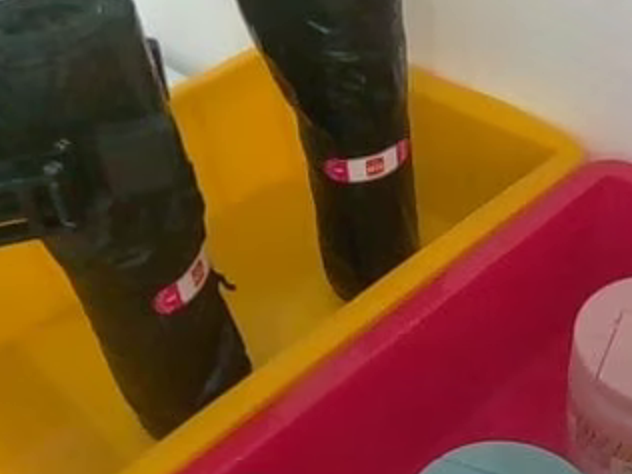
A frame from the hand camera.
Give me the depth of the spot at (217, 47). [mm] 500
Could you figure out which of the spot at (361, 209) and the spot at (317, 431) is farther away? spot at (361, 209)
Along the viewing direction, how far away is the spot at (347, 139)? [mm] 291
